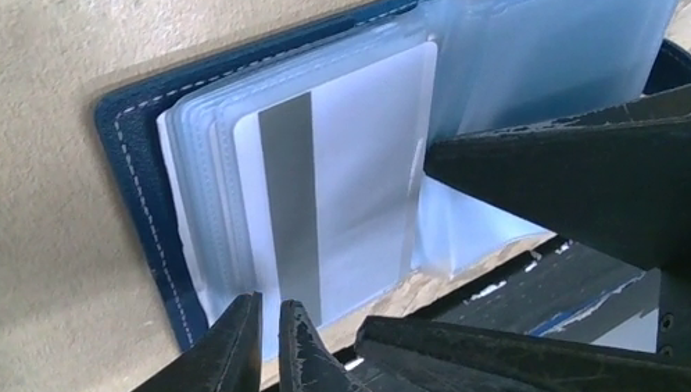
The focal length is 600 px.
> Which one is closer up, the point at (655, 99) or the point at (676, 253)?
The point at (655, 99).
> Which object has the greater depth, the point at (534, 198) or the point at (38, 188)?
The point at (534, 198).
> What is the Euclidean distance between the point at (38, 188) and the point at (655, 99)?
5.5 in.
> depth of the point at (39, 0)
3.8 in.
> Work out how far the point at (666, 389) is from the camera's viewpoint.
4.0 in.
